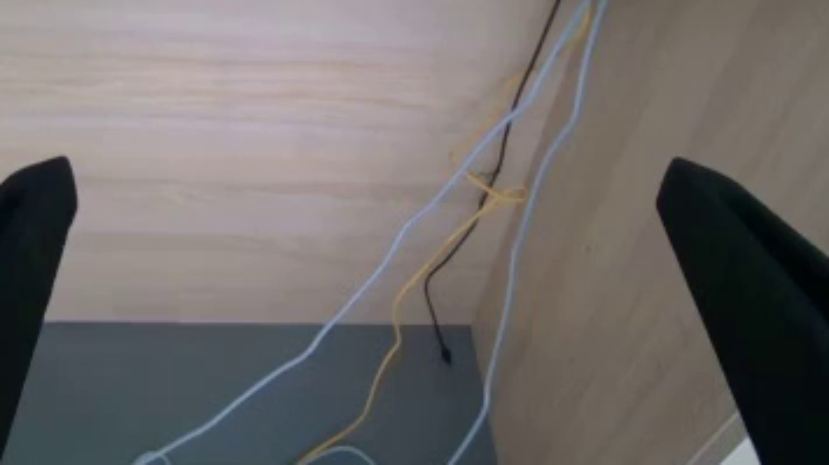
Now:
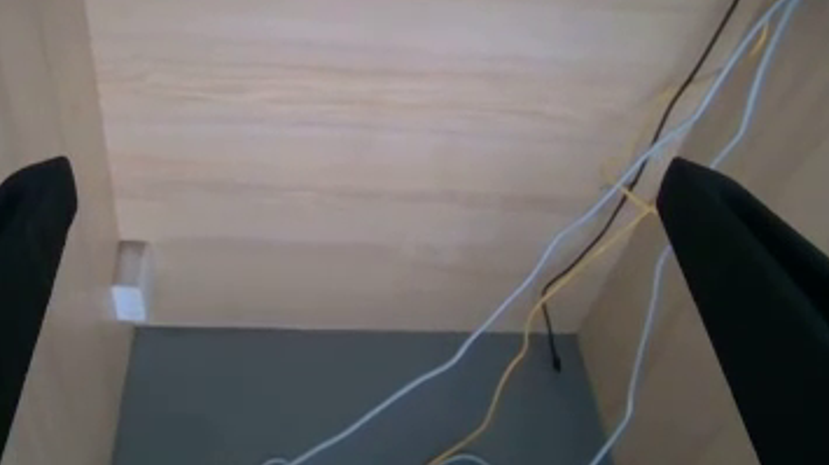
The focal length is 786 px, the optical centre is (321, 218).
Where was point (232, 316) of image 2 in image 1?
[120, 309]
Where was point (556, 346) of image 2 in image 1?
[445, 338]
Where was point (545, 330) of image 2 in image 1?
[431, 322]
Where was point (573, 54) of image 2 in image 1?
[413, 41]
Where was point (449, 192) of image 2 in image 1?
[315, 182]
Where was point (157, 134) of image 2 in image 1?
[11, 125]
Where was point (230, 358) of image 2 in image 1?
[116, 351]
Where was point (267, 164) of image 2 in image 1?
[127, 155]
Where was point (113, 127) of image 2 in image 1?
out of view
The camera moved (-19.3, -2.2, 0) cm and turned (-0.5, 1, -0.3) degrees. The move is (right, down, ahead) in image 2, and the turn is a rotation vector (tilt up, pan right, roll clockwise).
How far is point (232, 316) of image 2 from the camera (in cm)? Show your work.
Match in image 1: (120, 309)
Lens distortion: small
With the camera's turn undone = (120, 309) rotated by (0.5, -1, 0.3) degrees = (105, 301)
Disparity in x = 105 - 232 = -127 px
Pixels from centre = 105 - 321 = -216 px
Depth = (focal length * move right - pixels from centre * move ahead) / disparity = (786 * (-19.3) - (-216) * 0) / (-127) = (-15169.8 - 0) / (-127) = -15169.8 / (-127) = 119.4 cm
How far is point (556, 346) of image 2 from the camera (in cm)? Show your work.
Match in image 1: (445, 338)
Lens distortion: small
With the camera's turn undone = (445, 338) rotated by (0.5, -1, 0.3) degrees = (430, 331)
Disparity in x = 430 - 556 = -126 px
Pixels from centre = 430 - 321 = 109 px
Depth = (focal length * move right - pixels from centre * move ahead) / disparity = (786 * (-19.3) - 109 * 0) / (-126) = (-15169.8 - 0) / (-126) = -15169.8 / (-126) = 120.4 cm
